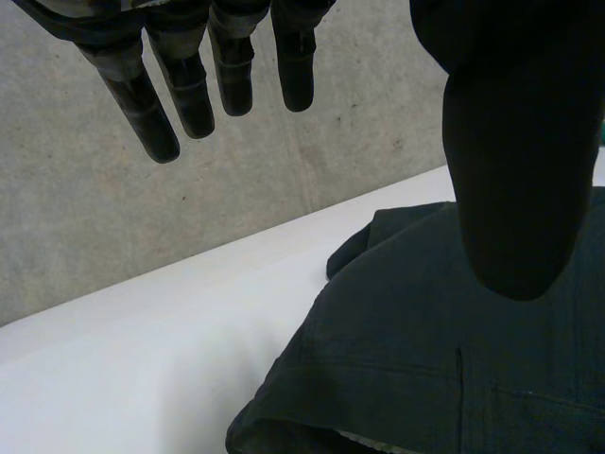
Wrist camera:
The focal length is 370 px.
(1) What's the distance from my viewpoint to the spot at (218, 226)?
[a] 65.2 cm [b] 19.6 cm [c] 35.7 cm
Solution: a
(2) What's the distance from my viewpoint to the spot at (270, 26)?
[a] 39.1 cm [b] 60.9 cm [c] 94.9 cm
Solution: b
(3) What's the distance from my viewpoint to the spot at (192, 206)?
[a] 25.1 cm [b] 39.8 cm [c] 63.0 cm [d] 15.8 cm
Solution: c
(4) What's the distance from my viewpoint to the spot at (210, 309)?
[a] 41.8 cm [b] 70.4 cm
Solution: a
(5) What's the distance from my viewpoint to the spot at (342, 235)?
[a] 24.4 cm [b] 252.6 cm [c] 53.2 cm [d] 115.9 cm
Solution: c
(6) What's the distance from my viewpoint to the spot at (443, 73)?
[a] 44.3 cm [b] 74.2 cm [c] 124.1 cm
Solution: b
